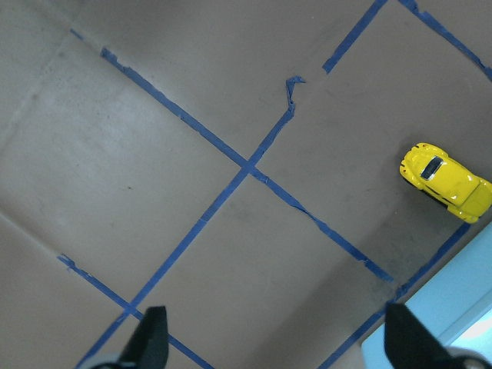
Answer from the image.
Estimate the gripper-frame move that brings the fingertips to the glossy yellow beetle car. Roughly is fine. Answer: 7 inches to the right, then 2 inches up, then 8 inches forward
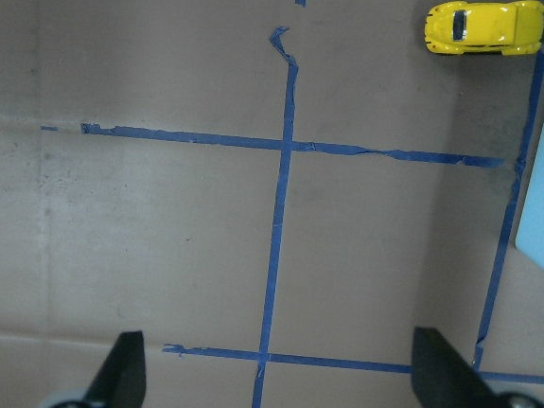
Estimate the gripper-frame move that brings the fingertips to the glossy yellow beetle car. Roughly is fine. Answer: 7 inches to the right, then 7 inches up, then 10 inches forward
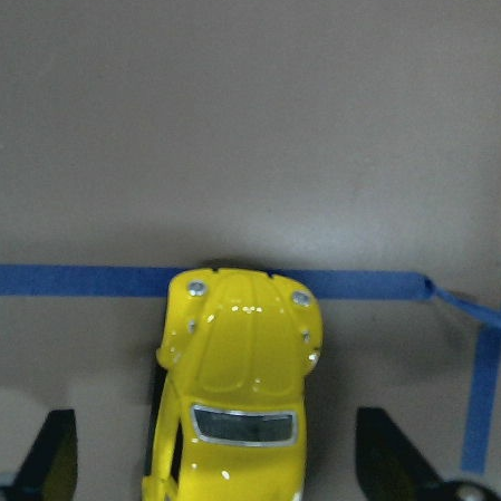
Estimate the gripper-frame move that brings the fingertips to the glossy yellow beetle car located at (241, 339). Roughly is fine. Answer: 0 inches to the right, then 1 inch up, then 1 inch back
